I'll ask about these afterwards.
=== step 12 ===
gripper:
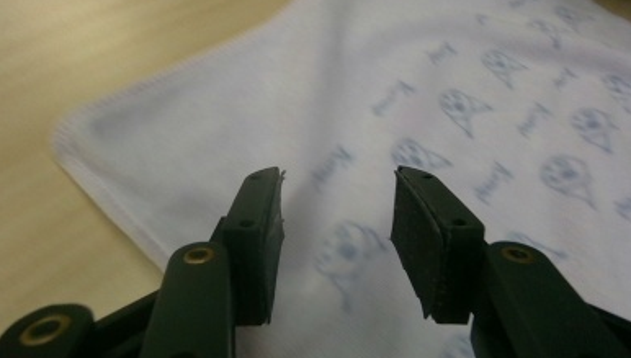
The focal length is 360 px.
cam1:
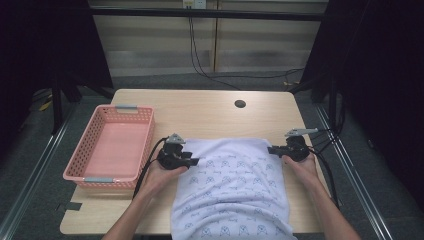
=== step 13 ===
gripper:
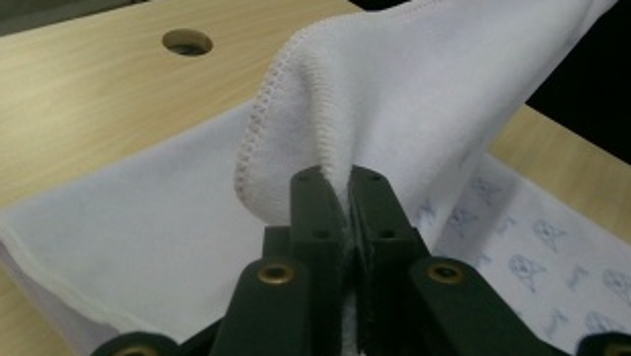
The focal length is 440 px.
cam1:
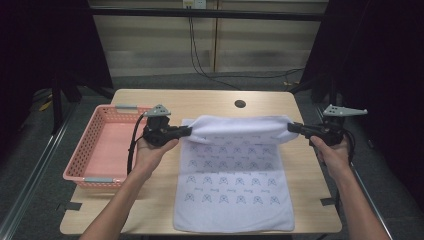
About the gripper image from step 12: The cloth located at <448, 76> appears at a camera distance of 19.9 centimeters.
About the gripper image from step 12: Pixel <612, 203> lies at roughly 18.0 centimeters from the camera.
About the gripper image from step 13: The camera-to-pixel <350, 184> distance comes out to 10.7 centimeters.
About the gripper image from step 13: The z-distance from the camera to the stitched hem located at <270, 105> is 14.8 centimeters.
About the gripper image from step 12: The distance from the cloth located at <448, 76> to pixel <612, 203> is 10.3 centimeters.
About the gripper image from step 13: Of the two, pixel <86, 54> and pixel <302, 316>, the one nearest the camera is pixel <302, 316>.
